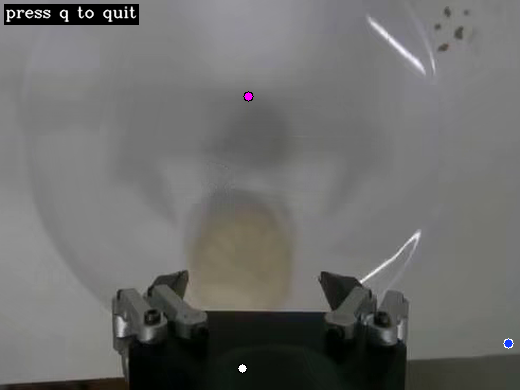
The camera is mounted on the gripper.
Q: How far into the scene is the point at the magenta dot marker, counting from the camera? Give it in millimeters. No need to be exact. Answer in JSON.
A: {"estimate_mm": 278}
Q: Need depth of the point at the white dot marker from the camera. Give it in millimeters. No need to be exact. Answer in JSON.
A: {"estimate_mm": 129}
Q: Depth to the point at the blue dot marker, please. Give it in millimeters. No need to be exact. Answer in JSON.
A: {"estimate_mm": 351}
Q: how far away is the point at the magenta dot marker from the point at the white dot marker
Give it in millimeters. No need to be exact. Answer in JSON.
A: {"estimate_mm": 205}
